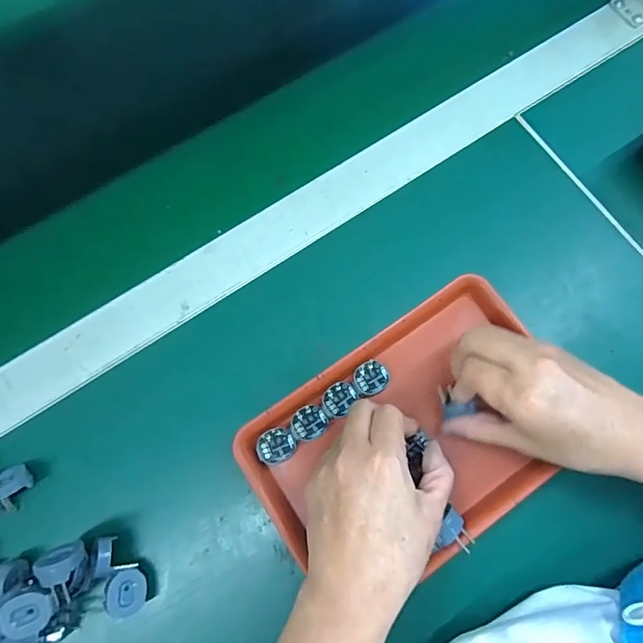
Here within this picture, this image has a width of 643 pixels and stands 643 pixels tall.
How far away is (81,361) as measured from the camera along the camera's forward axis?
39.1 cm

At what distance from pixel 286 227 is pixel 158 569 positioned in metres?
0.284

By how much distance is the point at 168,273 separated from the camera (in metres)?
0.403

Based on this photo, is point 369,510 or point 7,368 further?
point 7,368

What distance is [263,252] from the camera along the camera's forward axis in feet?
1.317

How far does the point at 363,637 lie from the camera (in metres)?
0.254

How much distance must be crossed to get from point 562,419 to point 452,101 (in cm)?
31.7

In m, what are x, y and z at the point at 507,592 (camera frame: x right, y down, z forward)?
(0.131, 0.189, 0.325)

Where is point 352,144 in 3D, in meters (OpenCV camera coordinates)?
(0.035, -0.198, 0.510)

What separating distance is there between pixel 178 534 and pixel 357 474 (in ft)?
0.537

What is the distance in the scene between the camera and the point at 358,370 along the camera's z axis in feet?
1.206

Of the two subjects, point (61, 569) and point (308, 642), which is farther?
point (61, 569)

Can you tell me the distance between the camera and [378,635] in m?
0.256

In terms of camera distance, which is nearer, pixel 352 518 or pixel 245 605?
pixel 352 518

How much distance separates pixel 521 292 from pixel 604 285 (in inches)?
2.75

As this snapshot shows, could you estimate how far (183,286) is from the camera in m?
0.399

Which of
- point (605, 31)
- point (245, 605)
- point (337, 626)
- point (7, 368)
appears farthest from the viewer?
point (605, 31)

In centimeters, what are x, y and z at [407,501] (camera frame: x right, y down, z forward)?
(5.1, 10.7, 27.7)

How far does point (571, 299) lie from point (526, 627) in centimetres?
24.4

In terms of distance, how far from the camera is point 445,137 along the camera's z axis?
1.384 feet

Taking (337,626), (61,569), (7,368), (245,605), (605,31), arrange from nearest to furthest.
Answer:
1. (337,626)
2. (61,569)
3. (245,605)
4. (7,368)
5. (605,31)

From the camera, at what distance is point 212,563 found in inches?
13.79

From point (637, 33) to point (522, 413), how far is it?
16.83 inches
